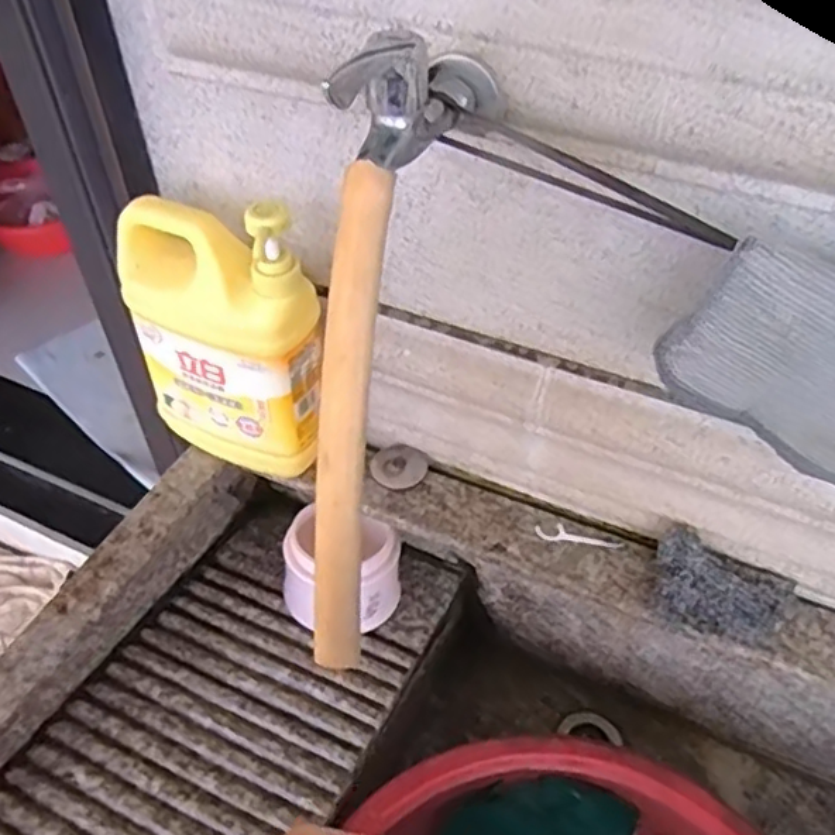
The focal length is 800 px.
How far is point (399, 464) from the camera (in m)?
0.67
